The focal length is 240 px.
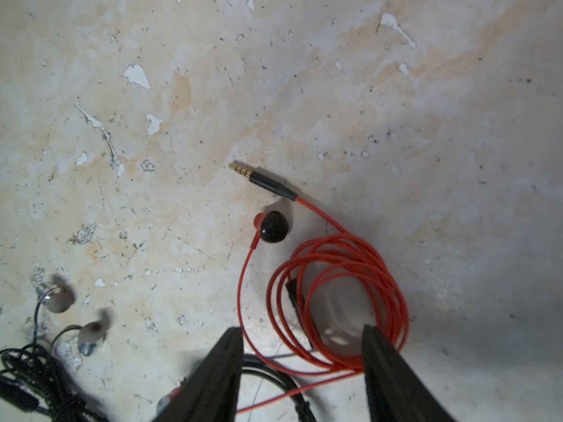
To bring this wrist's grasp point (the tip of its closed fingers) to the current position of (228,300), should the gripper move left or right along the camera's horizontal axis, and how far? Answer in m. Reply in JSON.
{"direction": "left", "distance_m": 0.036}

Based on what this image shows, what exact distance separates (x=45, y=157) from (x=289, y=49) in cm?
17.6

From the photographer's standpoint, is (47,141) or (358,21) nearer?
(358,21)

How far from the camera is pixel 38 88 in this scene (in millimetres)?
166

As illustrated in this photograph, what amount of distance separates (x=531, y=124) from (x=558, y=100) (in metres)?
0.01

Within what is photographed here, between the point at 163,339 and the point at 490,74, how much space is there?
0.693 feet

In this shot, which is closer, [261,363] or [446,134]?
[446,134]

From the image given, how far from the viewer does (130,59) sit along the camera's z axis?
0.470ft

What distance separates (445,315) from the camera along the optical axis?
103 millimetres

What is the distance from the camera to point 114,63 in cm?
14.7

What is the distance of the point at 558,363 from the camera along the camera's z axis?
0.09 metres

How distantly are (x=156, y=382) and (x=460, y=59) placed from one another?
230 mm

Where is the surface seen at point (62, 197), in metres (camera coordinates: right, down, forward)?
(-0.145, -0.009, 0.167)

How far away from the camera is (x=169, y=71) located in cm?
13.7

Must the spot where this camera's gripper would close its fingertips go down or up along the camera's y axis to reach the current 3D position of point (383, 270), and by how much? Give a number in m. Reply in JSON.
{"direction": "up", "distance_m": 0.024}

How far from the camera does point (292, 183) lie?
120mm

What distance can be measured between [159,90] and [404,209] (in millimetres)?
146

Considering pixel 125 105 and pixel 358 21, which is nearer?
pixel 358 21

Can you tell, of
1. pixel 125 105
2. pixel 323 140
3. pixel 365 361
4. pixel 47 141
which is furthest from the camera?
pixel 47 141

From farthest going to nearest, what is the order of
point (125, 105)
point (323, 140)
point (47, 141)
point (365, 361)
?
point (47, 141)
point (125, 105)
point (323, 140)
point (365, 361)

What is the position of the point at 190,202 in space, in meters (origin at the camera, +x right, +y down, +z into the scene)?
(-0.051, -0.005, 0.138)

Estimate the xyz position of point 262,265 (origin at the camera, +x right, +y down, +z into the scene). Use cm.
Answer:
(-0.9, 2.7, 12.8)

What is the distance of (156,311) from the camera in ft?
0.49

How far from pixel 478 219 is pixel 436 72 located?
0.06m

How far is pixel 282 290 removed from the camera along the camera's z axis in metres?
0.12

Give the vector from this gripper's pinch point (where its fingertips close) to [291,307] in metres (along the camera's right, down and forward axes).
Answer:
(-0.001, -0.002, 0.029)

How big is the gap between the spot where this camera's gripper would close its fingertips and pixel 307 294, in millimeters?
21
